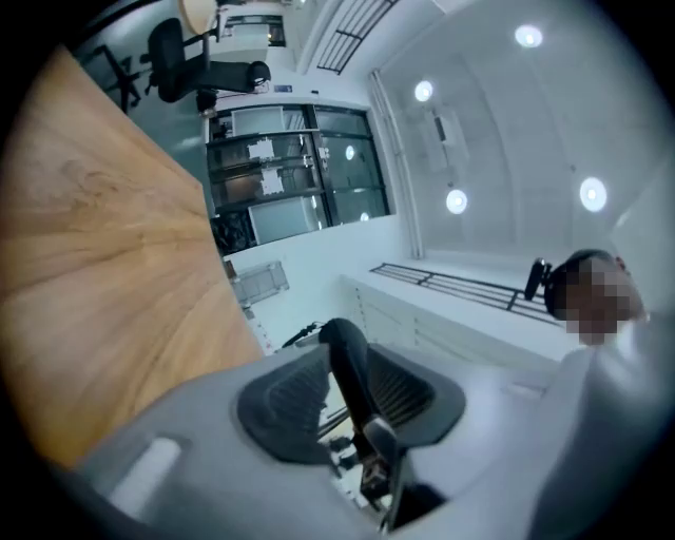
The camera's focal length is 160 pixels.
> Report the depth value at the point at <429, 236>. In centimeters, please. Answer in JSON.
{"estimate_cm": 390}
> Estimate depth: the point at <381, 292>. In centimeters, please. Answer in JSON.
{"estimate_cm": 238}
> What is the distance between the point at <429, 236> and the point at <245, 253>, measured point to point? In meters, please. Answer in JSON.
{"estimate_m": 4.32}
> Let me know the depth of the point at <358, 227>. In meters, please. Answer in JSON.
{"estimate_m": 3.55}
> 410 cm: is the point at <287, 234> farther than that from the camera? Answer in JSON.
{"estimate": false}
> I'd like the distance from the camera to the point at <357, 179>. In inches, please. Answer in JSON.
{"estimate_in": 144}
